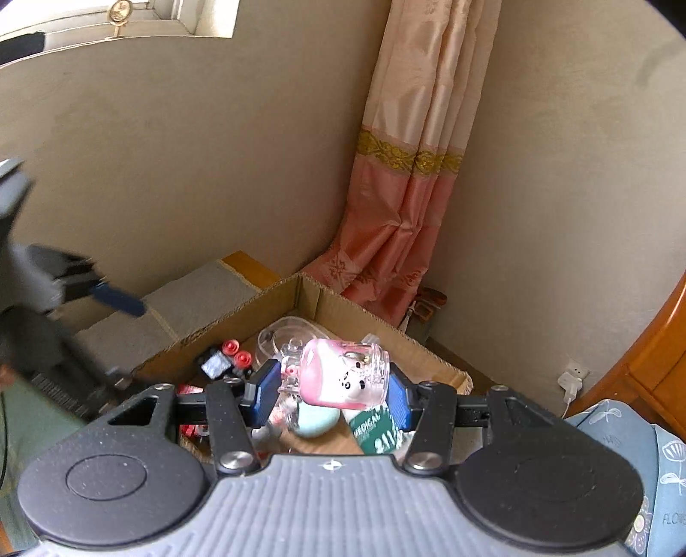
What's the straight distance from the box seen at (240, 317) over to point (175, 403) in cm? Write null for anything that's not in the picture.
About 27.1 centimetres apart.
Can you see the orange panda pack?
no
